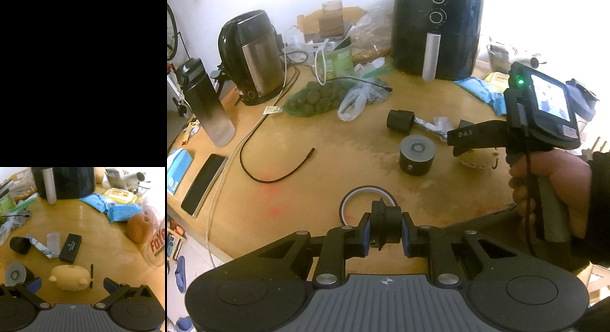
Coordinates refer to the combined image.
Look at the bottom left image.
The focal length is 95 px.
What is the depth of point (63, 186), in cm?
27.7
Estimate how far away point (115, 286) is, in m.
0.10
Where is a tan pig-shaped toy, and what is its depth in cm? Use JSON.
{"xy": [70, 278], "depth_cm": 13.8}
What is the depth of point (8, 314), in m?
0.04
